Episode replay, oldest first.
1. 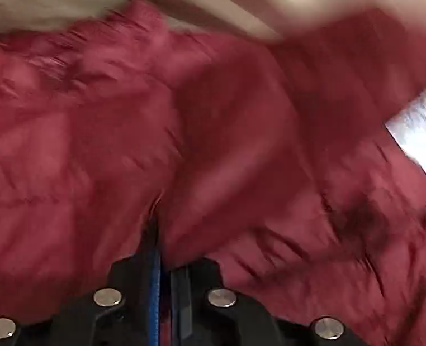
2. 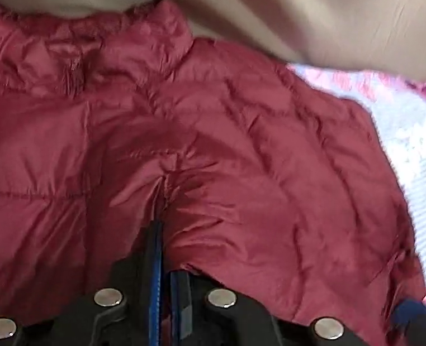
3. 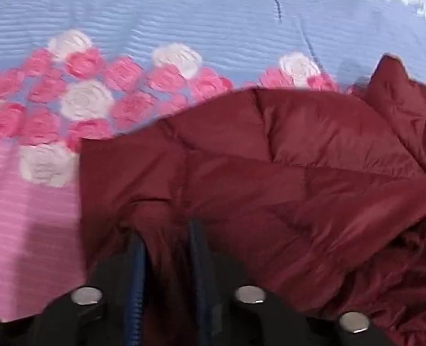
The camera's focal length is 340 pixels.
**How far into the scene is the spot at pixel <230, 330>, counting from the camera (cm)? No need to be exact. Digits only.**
7

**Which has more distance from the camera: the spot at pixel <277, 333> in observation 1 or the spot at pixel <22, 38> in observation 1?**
spot at pixel <22, 38> in observation 1

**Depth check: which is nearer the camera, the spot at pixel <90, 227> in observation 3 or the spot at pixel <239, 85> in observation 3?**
spot at pixel <90, 227> in observation 3

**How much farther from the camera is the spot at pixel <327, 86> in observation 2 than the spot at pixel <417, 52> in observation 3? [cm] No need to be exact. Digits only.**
8

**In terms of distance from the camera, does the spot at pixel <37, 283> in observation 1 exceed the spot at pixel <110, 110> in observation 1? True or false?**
False.

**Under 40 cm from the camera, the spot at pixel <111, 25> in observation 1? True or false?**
True.

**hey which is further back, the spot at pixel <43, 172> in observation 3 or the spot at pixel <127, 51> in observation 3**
spot at pixel <127, 51> in observation 3

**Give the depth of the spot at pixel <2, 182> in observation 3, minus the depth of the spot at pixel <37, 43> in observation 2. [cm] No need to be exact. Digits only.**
-5

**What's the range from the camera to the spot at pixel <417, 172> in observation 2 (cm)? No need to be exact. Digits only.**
35

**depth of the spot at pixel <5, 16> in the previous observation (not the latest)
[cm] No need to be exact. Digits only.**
23

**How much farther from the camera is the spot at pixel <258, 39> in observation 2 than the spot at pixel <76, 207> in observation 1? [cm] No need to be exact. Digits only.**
15

